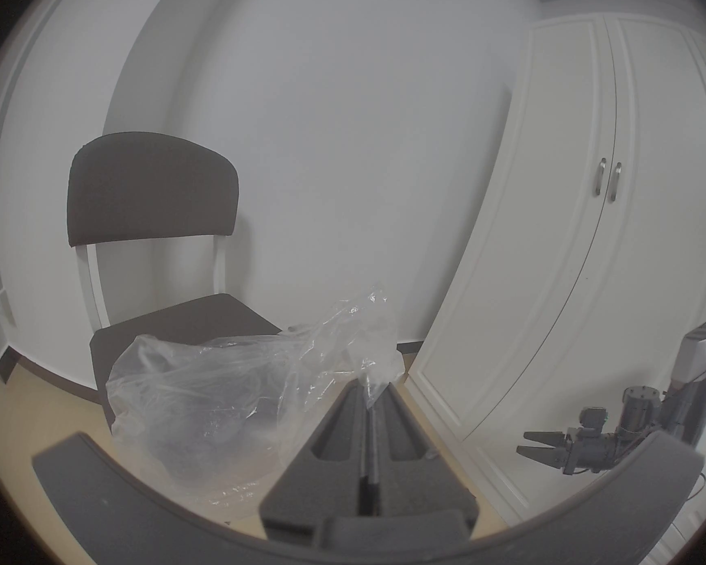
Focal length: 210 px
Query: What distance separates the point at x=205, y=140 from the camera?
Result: 0.461 metres
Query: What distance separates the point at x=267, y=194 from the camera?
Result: 0.602 metres
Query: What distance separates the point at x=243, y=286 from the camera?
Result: 0.707 metres
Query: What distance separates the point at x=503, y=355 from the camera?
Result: 0.542 metres
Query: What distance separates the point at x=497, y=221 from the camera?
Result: 0.595 metres
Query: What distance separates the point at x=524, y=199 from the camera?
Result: 0.504 metres
